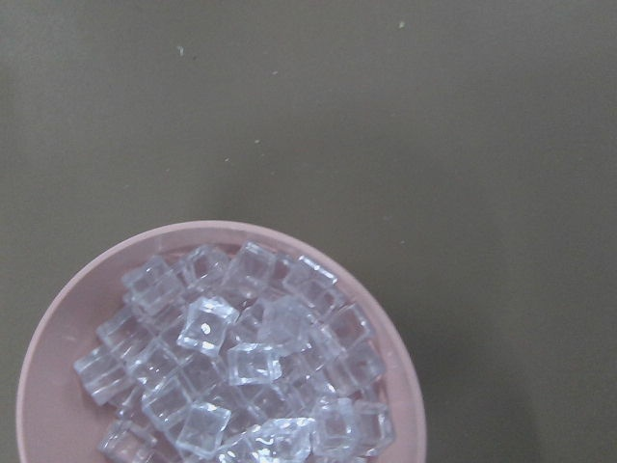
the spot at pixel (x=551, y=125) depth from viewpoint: 0.294 meters
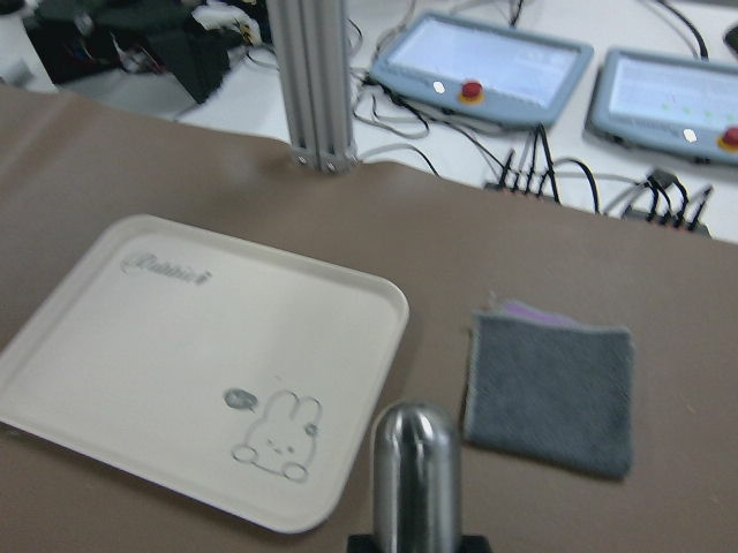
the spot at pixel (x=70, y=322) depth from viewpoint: 0.471 meters
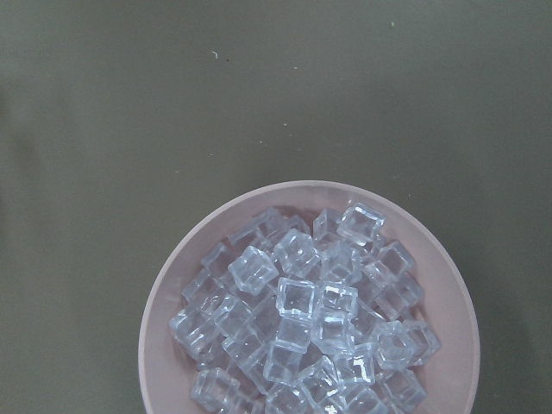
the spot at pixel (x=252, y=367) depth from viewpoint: 0.274 meters
